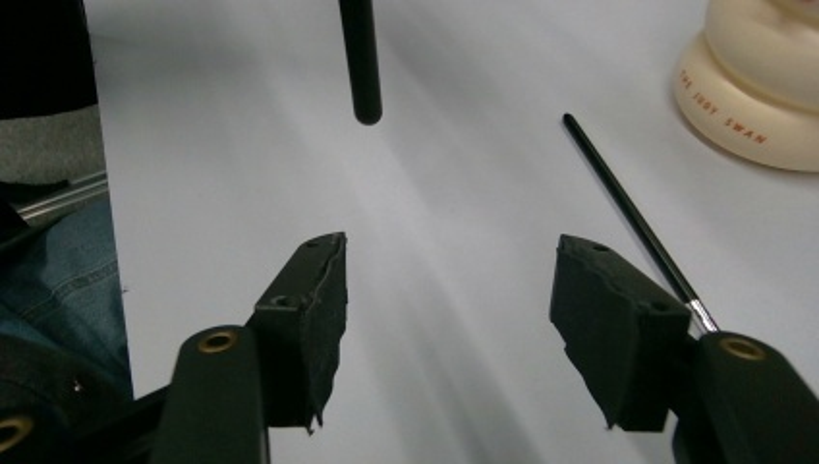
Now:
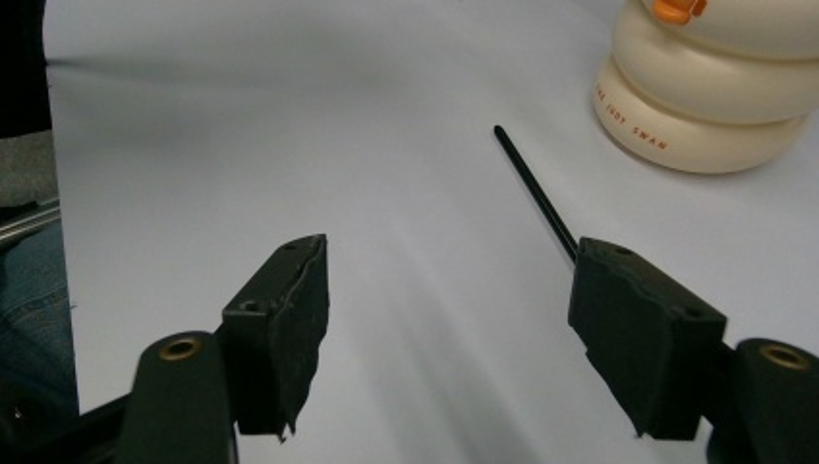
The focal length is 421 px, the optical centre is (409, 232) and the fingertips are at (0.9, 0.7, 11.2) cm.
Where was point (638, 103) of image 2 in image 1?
[732, 90]
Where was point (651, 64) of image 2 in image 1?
[754, 46]
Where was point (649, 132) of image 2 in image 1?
[745, 124]
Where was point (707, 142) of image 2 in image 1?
[811, 135]
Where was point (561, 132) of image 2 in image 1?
[638, 123]
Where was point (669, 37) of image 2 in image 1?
[784, 15]
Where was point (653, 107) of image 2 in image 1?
[751, 95]
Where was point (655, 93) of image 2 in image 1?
[755, 79]
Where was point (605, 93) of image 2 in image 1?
[692, 80]
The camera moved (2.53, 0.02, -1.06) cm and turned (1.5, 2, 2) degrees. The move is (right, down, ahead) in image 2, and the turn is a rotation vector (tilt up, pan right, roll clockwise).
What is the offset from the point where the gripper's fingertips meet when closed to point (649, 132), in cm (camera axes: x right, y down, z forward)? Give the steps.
Same point in image 1: (745, 124)
Lens distortion: small
Corrected for the turn = (745, 124) rotated by (-1.5, -2, -2) degrees = (716, 127)
Shift in x = 716 - 649 = 67 px
Pixels from centre = 716 - 409 = 307 px
Depth = (focal length * move right - pixels from centre * move ahead) / shift = (421 * 2.53 - 307 * (-1.06)) / 67 = (1065.13 - (-325.42)) / 67 = 1390.55 / 67 = 20.8 cm
Right of the camera ~ 12.0 cm
Down from the camera ~ -5.0 cm
From the fingertips = (right, down, depth) - fingertips = (12.0, -5.0, 20.8) - (0.9, 0.7, 11.2) = (11.1, -5.7, 9.6) cm
Would closing now pinch that exact spot? no
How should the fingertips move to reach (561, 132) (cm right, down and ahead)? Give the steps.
Same point in image 1: (638, 123)
Lens distortion: small
Corrected for the turn = (638, 123) rotated by (-1.5, -2, -2) degrees = (614, 129)
Shift in x = 614 - 561 = 53 px
Pixels from centre = 614 - 409 = 205 px
Depth = (focal length * move right - pixels from centre * move ahead) / shift = (421 * 2.53 - 205 * (-1.06)) / 53 = (1065.13 - (-217.3)) / 53 = 1282.43 / 53 = 24.2 cm
Right of the camera = (x - centre x) * depth / focal length = (561 - 409) * 24.2 / 421 = 8.7 cm
Down from the camera = (y - centre y) * depth / focal length = (132 - 232) * 24.2 / 421 = -5.7 cm
From the fingertips = (right, down, depth) - fingertips = (8.7, -5.7, 24.2) - (0.9, 0.7, 11.2) = (7.8, -6.4, 13.0) cm
Would closing now pinch that exact spot? no
